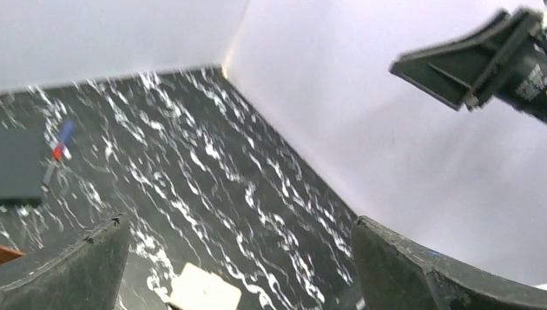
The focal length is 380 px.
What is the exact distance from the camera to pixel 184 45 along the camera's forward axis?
3.252ft

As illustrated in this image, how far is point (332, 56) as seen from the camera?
0.914 metres

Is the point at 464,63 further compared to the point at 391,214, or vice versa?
the point at 391,214

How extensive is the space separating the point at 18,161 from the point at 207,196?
344 millimetres

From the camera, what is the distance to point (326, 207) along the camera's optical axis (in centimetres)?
90.8

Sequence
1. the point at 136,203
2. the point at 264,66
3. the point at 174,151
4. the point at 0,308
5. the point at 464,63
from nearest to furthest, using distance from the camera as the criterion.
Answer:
the point at 0,308 < the point at 464,63 < the point at 136,203 < the point at 174,151 < the point at 264,66

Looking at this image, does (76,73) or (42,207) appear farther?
(76,73)

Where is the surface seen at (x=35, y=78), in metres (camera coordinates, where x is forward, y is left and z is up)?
(0.749, 0.494, 0.159)

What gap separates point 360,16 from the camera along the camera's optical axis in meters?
0.850

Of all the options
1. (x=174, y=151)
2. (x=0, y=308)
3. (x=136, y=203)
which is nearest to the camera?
(x=0, y=308)

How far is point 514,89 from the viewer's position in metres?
0.389

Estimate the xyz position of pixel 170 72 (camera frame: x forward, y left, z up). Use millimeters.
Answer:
(1011, 279, 222)

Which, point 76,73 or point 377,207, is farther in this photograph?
point 377,207

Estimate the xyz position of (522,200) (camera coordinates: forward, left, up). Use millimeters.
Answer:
(731, -466, -86)

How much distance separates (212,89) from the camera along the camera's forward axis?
1.039 metres

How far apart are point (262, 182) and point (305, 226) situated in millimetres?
138

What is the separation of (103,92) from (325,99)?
1.730 feet

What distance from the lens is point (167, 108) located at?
0.900 metres

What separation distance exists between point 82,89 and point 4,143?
9.57 inches

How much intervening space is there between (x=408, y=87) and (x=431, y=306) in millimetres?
791

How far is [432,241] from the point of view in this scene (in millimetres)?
864

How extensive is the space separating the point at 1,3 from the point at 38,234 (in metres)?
0.401

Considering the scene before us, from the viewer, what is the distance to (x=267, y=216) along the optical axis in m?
0.800
